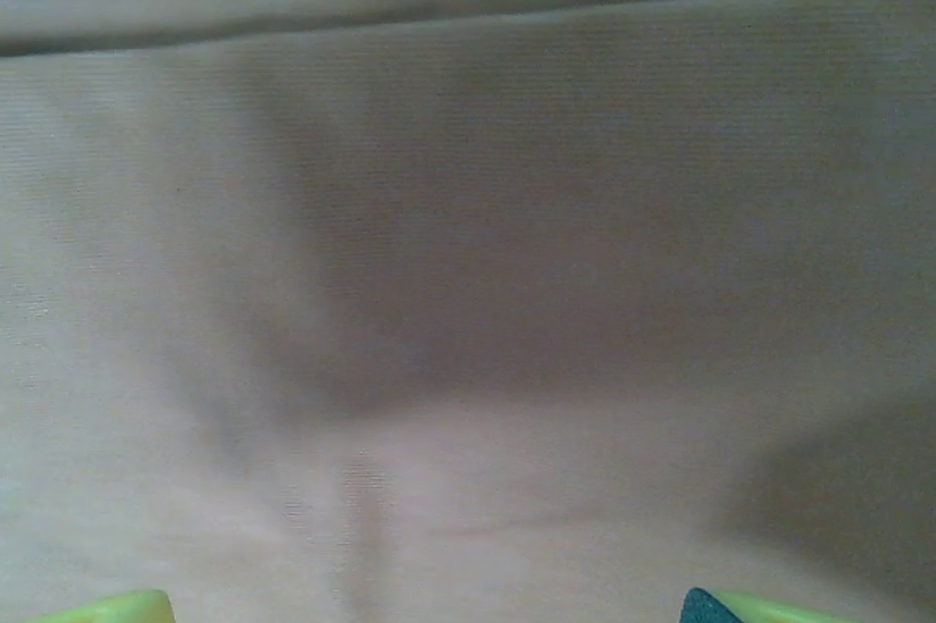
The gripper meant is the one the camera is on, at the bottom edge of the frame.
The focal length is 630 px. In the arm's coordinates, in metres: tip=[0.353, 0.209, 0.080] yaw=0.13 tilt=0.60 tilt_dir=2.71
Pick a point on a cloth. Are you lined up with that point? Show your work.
Cloth: at (419, 335)
Spot straight below the gripper: (550, 513)
Error right in the image ~ -0.028 m
Error up in the image ~ 0.039 m
Image right, in the arm's axes = (cos(yaw), sin(yaw)) = (cos(0.13), sin(0.13)) = (0.992, 0.130)
Image up, in the arm's axes = (-sin(yaw), cos(yaw)) = (-0.130, 0.992)
Move = error right * image right + error up * image up = -0.028 * (0.992, 0.130) + 0.039 * (-0.130, 0.992) = (-0.033, 0.035) m
New position = tip + move = (0.353, 0.209) + (-0.033, 0.035) = (0.320, 0.244) m
Distance to move = sqrt((-0.033)**2 + 0.035**2) = 0.048 m
Lined up (within 0.02 m)? 0.048 >= 0.02, so no
